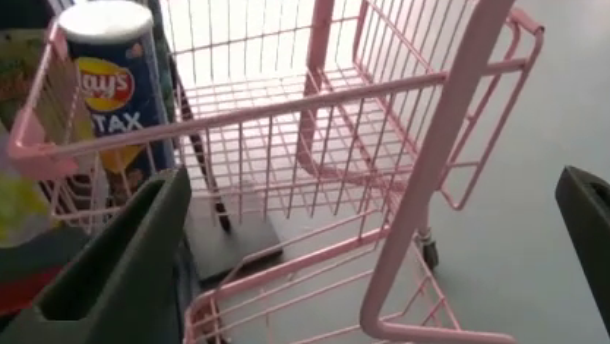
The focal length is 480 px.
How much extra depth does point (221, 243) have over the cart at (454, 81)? 0.891 m
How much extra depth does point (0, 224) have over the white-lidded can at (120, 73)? 0.220 m
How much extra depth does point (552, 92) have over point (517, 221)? 0.405 m
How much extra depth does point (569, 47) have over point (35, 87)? 1.345 m
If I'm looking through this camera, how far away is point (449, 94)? 0.398 m
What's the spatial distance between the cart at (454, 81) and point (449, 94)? 0.012 m
